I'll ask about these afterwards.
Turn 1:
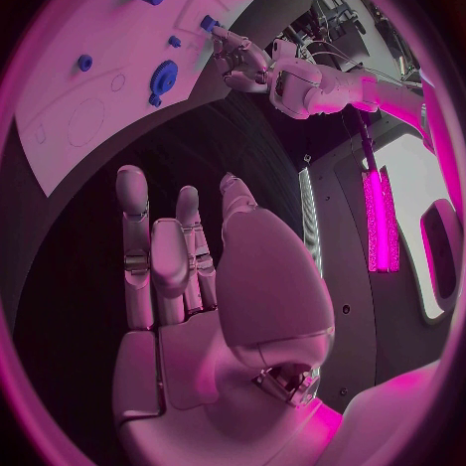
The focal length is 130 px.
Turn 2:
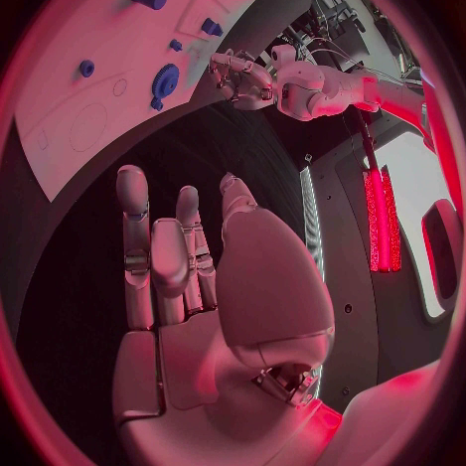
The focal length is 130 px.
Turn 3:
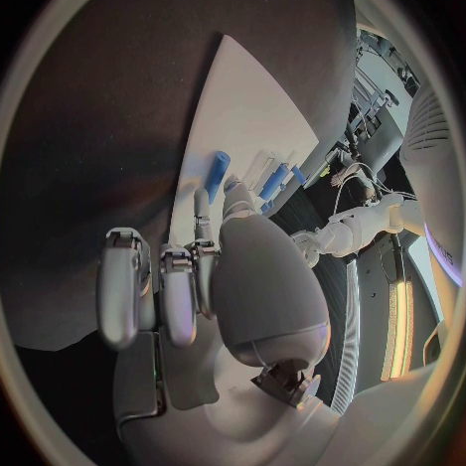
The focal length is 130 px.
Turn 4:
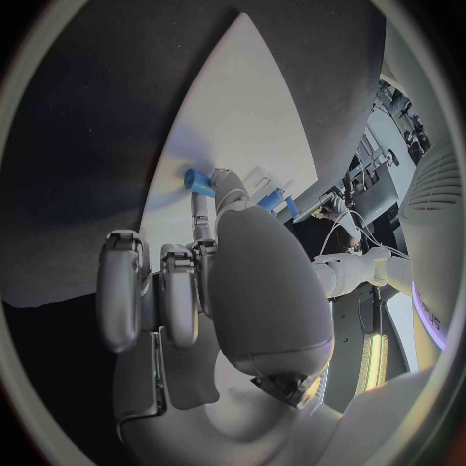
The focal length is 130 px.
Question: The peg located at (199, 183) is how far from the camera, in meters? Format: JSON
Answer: {"value_m": 0.11}

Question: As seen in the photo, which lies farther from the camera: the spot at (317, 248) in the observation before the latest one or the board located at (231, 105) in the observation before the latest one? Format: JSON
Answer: {"value": "spot at (317, 248) in the observation before the latest one"}

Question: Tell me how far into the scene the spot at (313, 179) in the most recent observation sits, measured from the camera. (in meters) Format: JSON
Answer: {"value_m": 0.31}

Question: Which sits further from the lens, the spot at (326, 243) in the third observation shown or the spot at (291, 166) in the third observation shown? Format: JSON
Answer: {"value": "spot at (326, 243) in the third observation shown"}

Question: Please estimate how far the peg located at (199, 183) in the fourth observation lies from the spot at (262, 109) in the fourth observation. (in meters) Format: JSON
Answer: {"value_m": 0.07}

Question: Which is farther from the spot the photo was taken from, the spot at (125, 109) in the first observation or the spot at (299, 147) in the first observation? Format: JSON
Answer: {"value": "spot at (299, 147) in the first observation"}

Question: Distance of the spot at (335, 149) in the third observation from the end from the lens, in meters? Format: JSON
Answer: {"value_m": 2.27}

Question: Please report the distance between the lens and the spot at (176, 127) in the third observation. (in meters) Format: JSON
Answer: {"value_m": 0.07}

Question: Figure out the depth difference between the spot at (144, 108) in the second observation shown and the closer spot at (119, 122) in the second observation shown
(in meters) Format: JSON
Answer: {"value_m": 0.04}

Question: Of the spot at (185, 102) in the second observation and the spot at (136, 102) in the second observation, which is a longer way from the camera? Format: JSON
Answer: {"value": "spot at (185, 102) in the second observation"}

